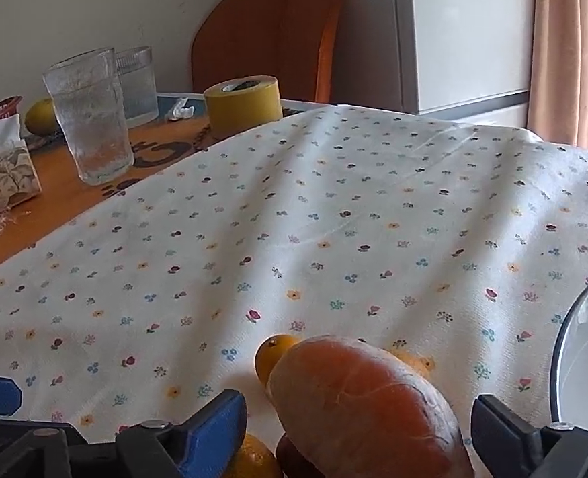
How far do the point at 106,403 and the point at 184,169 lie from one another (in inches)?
9.70

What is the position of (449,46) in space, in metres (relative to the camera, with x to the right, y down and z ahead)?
(0.298, -0.389, 0.912)

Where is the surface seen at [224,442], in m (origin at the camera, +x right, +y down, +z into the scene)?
(-0.018, 0.049, 0.116)

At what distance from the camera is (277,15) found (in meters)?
1.11

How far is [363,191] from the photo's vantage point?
36.2 centimetres

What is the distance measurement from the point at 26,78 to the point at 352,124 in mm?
993

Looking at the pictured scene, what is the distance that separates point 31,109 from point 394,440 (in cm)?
76.2

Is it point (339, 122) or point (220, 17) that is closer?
point (339, 122)

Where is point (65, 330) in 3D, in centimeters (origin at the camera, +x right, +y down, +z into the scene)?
(-13.5, 5.0, 26.9)

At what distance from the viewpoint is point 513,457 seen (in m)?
0.09

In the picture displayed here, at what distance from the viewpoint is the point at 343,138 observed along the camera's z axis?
1.512ft

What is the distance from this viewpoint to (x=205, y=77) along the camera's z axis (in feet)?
4.07

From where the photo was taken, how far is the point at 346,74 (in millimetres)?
1101

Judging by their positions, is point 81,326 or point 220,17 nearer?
point 81,326

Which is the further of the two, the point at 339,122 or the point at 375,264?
the point at 339,122

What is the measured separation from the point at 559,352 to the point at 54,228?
1.296 ft

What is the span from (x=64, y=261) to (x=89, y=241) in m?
0.03

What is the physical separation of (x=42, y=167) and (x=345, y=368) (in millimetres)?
557

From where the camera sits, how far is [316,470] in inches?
5.95

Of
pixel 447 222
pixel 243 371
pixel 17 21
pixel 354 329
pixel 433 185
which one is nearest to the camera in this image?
pixel 243 371

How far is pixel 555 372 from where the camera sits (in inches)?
5.72

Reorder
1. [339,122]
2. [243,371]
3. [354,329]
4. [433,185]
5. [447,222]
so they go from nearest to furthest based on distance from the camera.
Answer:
[243,371] < [354,329] < [447,222] < [433,185] < [339,122]

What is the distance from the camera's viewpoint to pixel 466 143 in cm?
41.7
